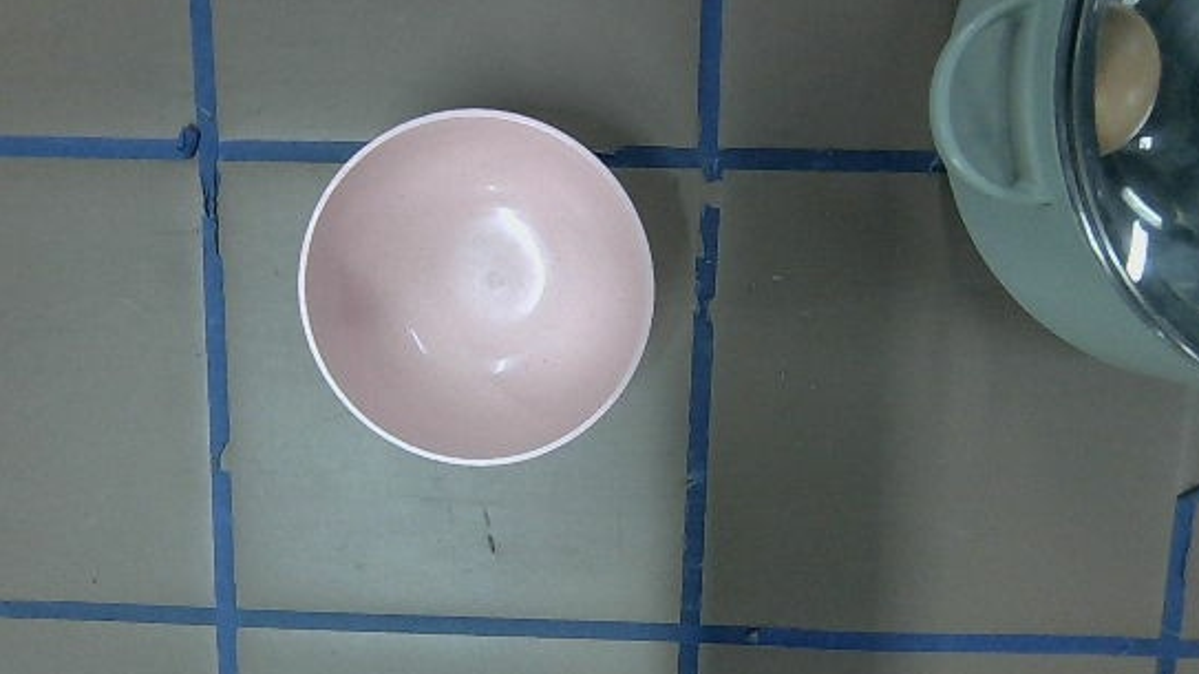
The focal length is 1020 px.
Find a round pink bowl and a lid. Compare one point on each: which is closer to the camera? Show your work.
Round pink bowl: pixel (475, 283), depth ≈ 48.8 cm
Lid: pixel (1166, 93), depth ≈ 42.5 cm
Depths: 42.5 < 48.8
Closer: lid
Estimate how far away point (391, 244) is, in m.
0.475
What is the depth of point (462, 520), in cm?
51.6
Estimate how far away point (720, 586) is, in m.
0.517
